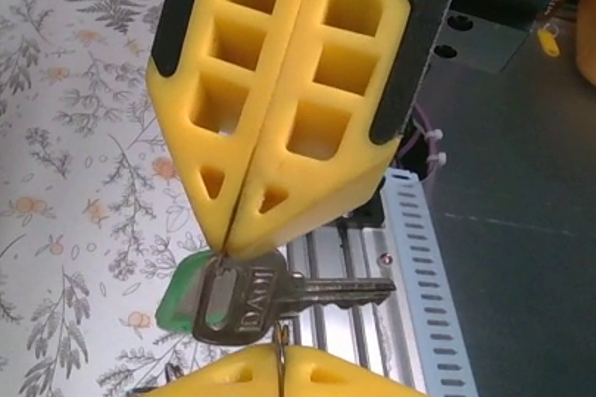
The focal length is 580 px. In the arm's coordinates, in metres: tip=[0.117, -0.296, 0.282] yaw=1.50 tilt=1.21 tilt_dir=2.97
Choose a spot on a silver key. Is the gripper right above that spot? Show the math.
Silver key: at (280, 296)
Where the gripper would land: below the image
Error right in the image ≈ 0.005 m
Error up in the image ≈ 0.024 m
Image right, in the arm's axes = (cos(yaw), sin(yaw)) = (cos(1.50), sin(1.50)) = (0.071, 0.997)
Image up, in the arm's axes = (-sin(yaw), cos(yaw)) = (-0.997, 0.071)
Move = error right × image right + error up × image up = 0.005 × (0.071, 0.997) + 0.024 × (-0.997, 0.071) = (-0.024, 0.007) m
Goal = tip + move = (0.117, -0.296) + (-0.024, 0.007) = (0.093, -0.289) m
Length of the move = √((-0.024)² + 0.007²) = 0.025 m
Lined up (within 0.02 m)? 0.025 ≥ 0.02, so no
